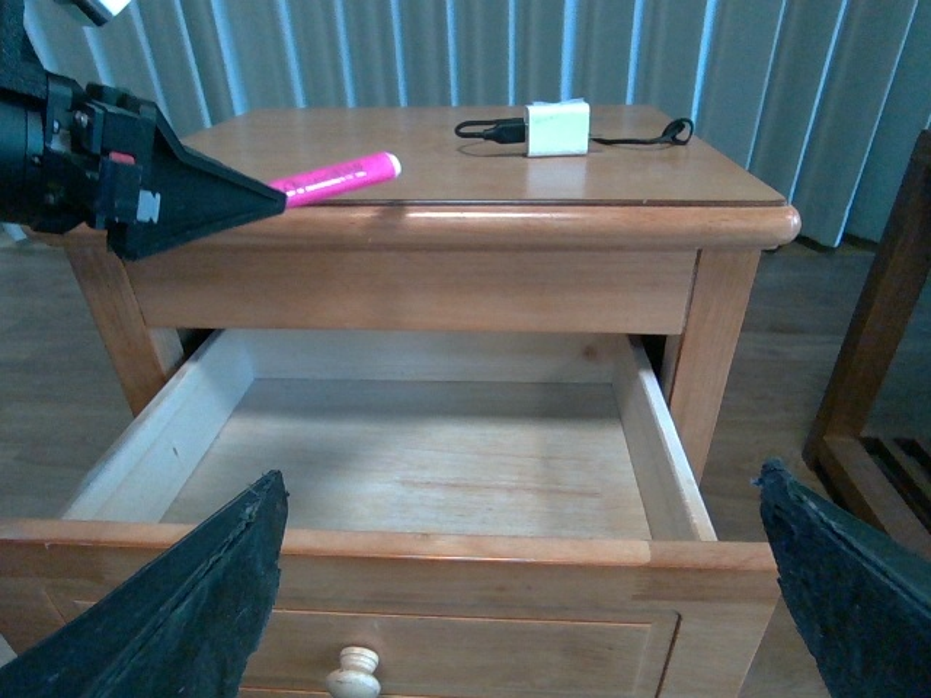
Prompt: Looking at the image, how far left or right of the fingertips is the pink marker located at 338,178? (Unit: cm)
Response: 7.5 cm to the left

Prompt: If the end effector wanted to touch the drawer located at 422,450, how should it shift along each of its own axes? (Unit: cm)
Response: 4.4 cm to the left / 22.5 cm down / 28.4 cm forward

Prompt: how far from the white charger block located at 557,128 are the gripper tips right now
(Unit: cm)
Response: 39.6 cm

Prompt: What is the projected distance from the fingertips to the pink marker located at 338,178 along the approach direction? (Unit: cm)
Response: 22.8 cm

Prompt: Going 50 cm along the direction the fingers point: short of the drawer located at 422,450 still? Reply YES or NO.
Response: NO

